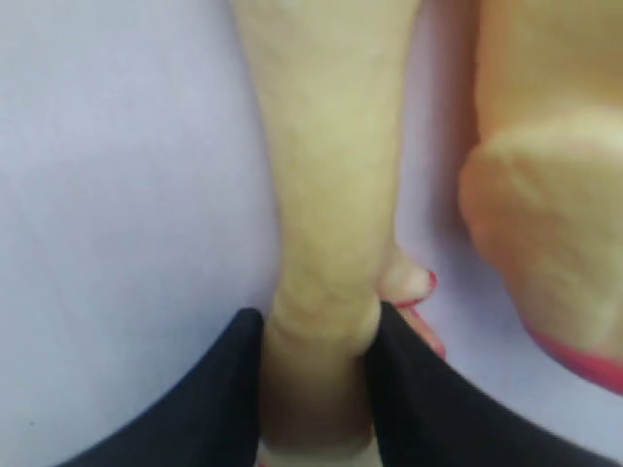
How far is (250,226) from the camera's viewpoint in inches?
4.44

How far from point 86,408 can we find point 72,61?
3.75 inches

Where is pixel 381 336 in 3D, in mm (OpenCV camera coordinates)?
(15, 25, 99)

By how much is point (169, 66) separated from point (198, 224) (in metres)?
0.04

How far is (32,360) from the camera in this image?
0.12m

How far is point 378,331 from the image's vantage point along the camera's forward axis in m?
0.10

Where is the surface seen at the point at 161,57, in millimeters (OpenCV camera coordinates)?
(-29, -30, 93)

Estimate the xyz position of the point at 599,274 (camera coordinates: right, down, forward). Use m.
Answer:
(0.054, 0.011, 0.090)

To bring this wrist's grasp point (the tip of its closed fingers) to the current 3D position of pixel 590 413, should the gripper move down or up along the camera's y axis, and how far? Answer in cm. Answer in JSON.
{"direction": "down", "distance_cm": 3.5}

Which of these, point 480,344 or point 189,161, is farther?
point 480,344

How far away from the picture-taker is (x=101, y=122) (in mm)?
98

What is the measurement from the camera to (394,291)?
117 mm

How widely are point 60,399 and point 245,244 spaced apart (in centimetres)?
7.1

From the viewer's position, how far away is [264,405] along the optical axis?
10.7cm

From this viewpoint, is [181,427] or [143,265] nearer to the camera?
[181,427]

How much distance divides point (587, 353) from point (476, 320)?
0.04 meters

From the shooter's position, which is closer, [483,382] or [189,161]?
[189,161]

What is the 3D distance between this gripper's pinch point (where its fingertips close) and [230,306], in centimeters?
2.4

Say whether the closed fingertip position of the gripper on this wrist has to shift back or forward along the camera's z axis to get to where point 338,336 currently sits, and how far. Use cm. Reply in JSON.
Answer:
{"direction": "back", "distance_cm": 2.4}

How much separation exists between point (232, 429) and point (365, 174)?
0.157ft

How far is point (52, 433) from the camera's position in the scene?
13.8 centimetres

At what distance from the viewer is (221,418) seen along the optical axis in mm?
72

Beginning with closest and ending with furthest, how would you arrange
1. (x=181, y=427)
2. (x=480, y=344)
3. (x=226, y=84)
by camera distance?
(x=181, y=427) < (x=226, y=84) < (x=480, y=344)

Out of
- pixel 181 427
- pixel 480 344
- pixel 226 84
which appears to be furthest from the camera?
pixel 480 344

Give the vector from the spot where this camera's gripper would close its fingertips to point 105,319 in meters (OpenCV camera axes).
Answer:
(-0.053, -0.007, 0.001)

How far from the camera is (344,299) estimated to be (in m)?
0.09

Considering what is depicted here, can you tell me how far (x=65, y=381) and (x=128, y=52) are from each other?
90 mm
